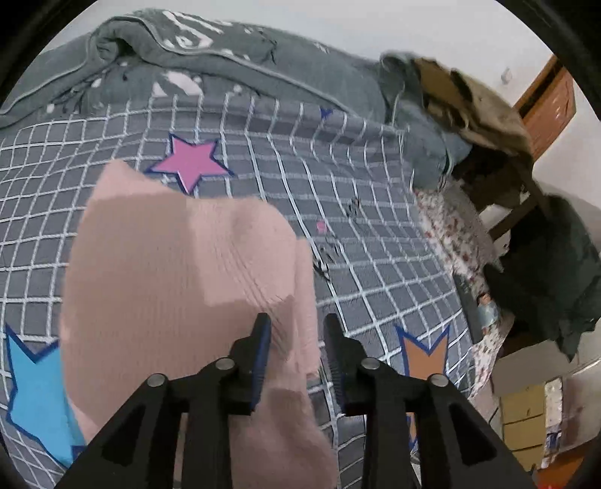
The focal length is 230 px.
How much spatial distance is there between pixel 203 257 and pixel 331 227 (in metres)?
0.20

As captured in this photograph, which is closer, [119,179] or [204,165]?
[119,179]

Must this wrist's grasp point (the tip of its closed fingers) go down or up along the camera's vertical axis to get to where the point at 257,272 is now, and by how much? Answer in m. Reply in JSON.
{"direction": "up", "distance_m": 0.028}

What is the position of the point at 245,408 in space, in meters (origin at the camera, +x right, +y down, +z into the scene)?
(-0.017, 0.048, 0.064)

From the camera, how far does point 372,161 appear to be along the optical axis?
44.4 centimetres

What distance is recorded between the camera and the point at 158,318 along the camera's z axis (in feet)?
0.36

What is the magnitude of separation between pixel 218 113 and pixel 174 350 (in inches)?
13.83

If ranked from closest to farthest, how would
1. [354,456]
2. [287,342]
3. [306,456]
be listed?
[306,456] → [287,342] → [354,456]

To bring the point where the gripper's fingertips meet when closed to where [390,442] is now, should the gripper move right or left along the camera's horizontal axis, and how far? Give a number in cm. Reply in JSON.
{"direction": "right", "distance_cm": 2.4}

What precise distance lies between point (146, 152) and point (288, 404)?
334 millimetres

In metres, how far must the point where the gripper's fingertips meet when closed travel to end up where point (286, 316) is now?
0.009

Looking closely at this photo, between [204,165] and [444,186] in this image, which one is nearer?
[204,165]

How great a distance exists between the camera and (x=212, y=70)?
27.0 cm

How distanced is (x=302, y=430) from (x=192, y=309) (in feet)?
0.30

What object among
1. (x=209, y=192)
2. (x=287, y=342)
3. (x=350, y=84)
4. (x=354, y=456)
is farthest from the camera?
(x=350, y=84)

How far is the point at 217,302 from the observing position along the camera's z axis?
0.13 m

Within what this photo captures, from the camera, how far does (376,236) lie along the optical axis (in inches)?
13.19

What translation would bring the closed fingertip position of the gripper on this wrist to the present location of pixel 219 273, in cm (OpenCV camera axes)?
(-4.8, -2.8, 1.0)

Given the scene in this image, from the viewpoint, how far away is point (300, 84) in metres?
0.33

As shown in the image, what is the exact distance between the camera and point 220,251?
150mm

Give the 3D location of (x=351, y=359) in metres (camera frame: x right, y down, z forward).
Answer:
(0.020, 0.037, 0.081)

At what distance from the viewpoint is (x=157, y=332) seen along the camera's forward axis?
0.342ft

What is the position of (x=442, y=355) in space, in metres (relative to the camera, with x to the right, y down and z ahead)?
(0.207, 0.133, 0.263)

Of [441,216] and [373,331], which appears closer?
[373,331]

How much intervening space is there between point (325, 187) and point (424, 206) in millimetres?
321

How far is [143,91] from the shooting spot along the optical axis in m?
0.23

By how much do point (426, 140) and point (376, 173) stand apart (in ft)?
0.56
